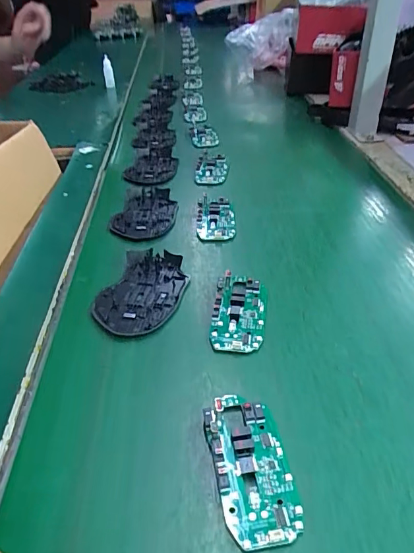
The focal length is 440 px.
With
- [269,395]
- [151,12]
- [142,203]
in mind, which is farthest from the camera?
[151,12]

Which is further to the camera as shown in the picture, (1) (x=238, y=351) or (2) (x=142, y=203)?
(2) (x=142, y=203)

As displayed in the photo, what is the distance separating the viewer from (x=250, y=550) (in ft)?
0.776

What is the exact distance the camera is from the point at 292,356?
350 millimetres

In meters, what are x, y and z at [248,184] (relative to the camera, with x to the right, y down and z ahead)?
(0.056, -0.123, 0.585)

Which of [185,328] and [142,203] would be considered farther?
[142,203]

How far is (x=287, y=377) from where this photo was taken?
33.2 cm

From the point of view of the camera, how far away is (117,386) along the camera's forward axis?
1.082 feet

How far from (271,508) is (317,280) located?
22.4 cm

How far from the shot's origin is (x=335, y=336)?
36.1 centimetres

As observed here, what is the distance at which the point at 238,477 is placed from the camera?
0.265 metres

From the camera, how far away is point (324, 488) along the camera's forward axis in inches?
10.30

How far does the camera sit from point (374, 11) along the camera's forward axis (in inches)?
25.04

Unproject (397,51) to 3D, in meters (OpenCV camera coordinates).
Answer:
(0.280, -0.330, 0.642)

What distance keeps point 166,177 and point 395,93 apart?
389 mm

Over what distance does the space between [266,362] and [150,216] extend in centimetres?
23.9

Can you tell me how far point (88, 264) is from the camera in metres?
0.441

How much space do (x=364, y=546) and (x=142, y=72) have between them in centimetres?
80.2

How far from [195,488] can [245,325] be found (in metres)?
0.144

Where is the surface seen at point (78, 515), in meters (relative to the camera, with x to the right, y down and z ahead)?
(-0.074, 0.137, 0.252)

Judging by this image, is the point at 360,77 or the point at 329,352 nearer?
the point at 329,352

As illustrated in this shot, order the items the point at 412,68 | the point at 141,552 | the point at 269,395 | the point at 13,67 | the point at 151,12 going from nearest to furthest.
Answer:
1. the point at 141,552
2. the point at 269,395
3. the point at 412,68
4. the point at 13,67
5. the point at 151,12

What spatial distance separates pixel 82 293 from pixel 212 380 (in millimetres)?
155
